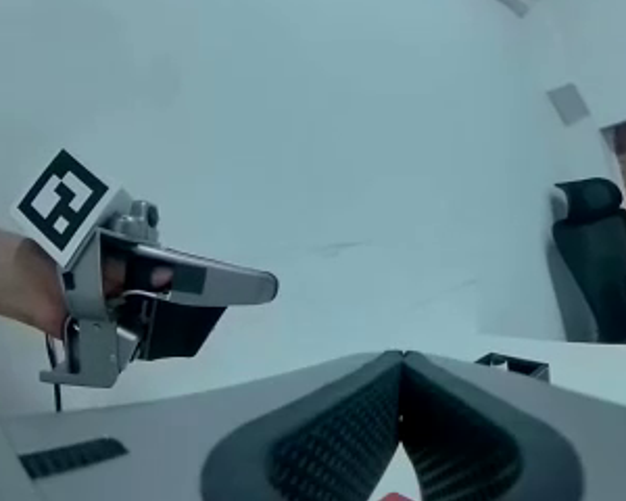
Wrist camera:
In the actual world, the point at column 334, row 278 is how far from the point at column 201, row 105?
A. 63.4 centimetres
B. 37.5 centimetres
B. 37.5 centimetres
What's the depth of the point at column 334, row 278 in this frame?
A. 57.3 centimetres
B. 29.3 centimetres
A. 57.3 centimetres
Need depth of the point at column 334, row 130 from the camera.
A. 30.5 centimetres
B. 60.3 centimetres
B. 60.3 centimetres
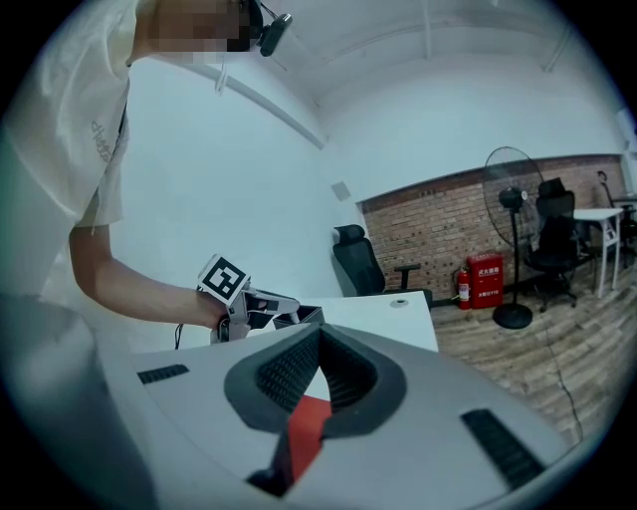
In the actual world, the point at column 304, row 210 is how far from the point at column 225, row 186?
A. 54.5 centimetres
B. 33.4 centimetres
A. 54.5 centimetres
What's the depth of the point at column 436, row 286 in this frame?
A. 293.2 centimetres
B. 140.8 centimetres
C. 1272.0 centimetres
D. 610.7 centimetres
B. 140.8 centimetres
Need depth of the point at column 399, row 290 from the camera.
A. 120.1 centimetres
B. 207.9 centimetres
A. 120.1 centimetres
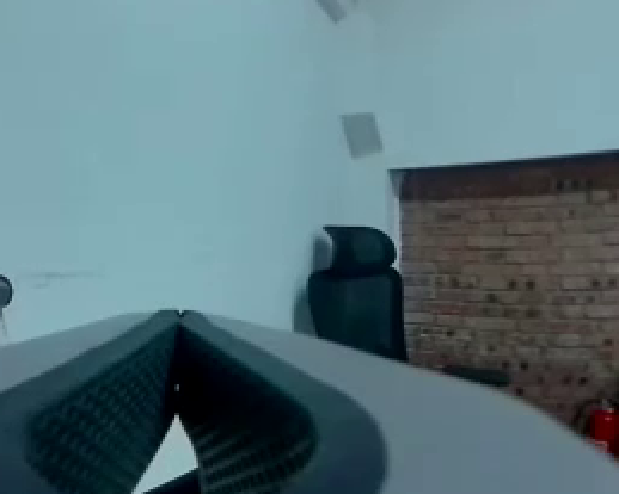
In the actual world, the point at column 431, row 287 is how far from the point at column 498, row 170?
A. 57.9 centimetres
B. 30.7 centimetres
A. 57.9 centimetres
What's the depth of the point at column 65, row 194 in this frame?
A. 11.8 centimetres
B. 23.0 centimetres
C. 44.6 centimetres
C. 44.6 centimetres
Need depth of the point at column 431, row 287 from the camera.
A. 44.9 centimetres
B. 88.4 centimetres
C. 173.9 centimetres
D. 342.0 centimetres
C. 173.9 centimetres
